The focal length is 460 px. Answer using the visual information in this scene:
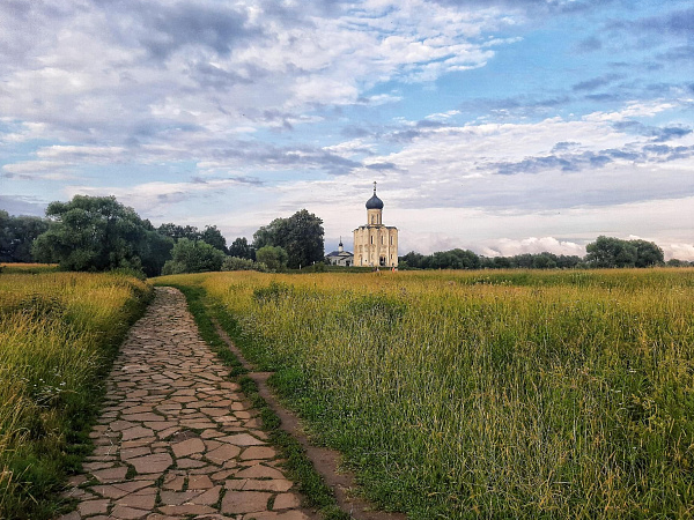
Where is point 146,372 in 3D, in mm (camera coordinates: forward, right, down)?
(7555, -3263, 1837)

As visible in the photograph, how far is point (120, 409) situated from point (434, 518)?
4198mm

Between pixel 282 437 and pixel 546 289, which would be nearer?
pixel 282 437

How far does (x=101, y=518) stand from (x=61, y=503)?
445 millimetres

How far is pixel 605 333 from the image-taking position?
6.54 metres

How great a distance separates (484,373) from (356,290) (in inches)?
266

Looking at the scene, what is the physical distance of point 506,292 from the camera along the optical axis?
9.71 m

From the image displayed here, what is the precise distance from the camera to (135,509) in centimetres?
347

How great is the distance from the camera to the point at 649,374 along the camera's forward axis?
191 inches

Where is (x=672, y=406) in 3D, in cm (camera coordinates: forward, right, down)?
(410, 287, 129)

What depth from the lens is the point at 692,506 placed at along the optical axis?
291 centimetres

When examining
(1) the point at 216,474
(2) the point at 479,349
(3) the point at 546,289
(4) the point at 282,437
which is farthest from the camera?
(3) the point at 546,289

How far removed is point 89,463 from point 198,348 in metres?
5.53

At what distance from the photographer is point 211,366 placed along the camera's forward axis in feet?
26.5

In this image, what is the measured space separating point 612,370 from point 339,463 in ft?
10.3

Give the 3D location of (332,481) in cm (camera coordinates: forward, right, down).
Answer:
(390, -12, 186)

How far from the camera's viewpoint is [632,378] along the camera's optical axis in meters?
4.78

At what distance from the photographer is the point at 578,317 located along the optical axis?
703cm

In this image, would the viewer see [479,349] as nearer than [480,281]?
Yes

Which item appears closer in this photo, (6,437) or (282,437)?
(6,437)

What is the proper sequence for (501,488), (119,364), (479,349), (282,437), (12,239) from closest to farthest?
(501,488) < (282,437) < (479,349) < (119,364) < (12,239)

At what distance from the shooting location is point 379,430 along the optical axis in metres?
4.61

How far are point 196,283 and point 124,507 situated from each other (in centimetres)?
2800
